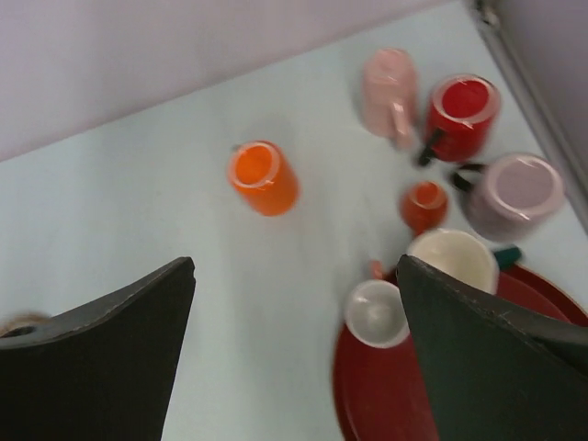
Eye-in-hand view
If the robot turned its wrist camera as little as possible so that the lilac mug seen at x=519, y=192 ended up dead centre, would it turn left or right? Right
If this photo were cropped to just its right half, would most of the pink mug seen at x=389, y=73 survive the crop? Yes
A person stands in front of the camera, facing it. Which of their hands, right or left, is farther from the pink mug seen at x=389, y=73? Right
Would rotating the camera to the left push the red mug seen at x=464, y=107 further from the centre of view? Yes
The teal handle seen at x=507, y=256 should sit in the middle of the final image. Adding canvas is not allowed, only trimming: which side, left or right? Left
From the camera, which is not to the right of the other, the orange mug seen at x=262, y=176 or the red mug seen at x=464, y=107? The orange mug
